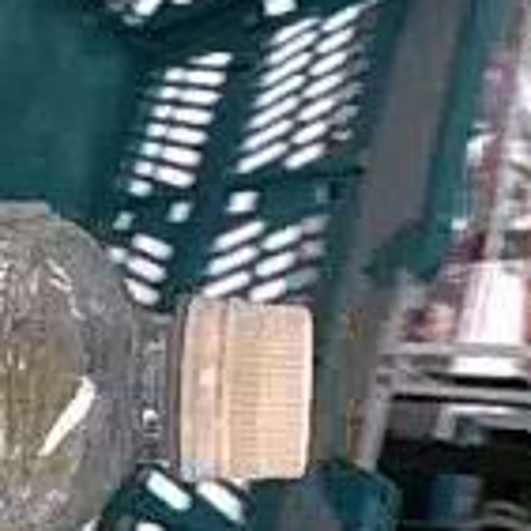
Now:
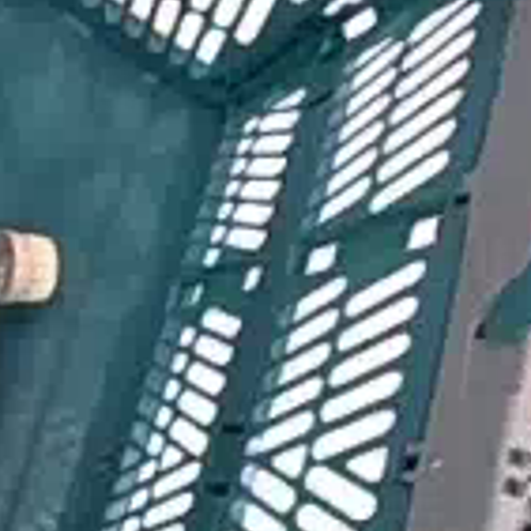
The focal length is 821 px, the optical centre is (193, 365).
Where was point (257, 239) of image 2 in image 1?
[185, 178]
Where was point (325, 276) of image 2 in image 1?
[245, 217]
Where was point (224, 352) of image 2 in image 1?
[156, 271]
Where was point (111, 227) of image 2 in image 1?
[52, 155]
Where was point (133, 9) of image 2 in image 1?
out of view
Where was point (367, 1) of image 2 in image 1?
out of view
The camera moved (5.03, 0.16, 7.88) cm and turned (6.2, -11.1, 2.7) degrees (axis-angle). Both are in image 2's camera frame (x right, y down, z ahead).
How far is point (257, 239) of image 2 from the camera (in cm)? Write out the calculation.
Same point in image 1: (185, 178)
Lens distortion: small
Without the rotation = (185, 178) rotated by (-6.2, 11.1, -2.7) degrees = (338, 264)
Shift in x = 338 - 257 = 81 px
Pixels from centre = 338 - 193 = 145 px
Depth = (focal length × move right - pixels from centre × move ahead) / shift = (821 × 5.03 - 145 × 7.88) / 81 = (4129.63 - 1142.6) / 81 = 2987.03 / 81 = 36.9 cm
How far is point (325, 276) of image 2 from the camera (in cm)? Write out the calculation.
Same point in image 1: (245, 217)
Lens distortion: small
Without the rotation = (245, 217) rotated by (-6.2, 11.1, -2.7) degrees = (402, 298)
Shift in x = 402 - 325 = 77 px
Pixels from centre = 402 - 193 = 209 px
Depth = (focal length × move right - pixels from centre × move ahead) / shift = (821 × 5.03 - 209 × 7.88) / 77 = (4129.63 - 1646.92) / 77 = 2482.71 / 77 = 32.2 cm
